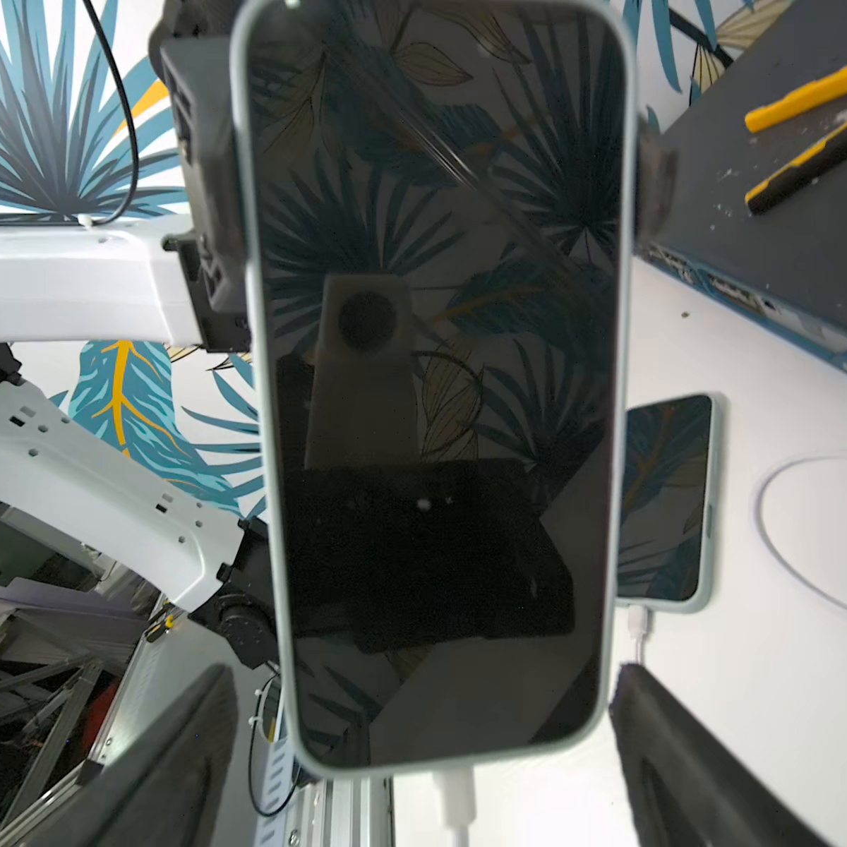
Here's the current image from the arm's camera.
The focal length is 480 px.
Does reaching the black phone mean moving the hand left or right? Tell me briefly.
Relative to the end effector, the black phone falls on the right.
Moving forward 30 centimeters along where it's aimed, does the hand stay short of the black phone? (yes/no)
No
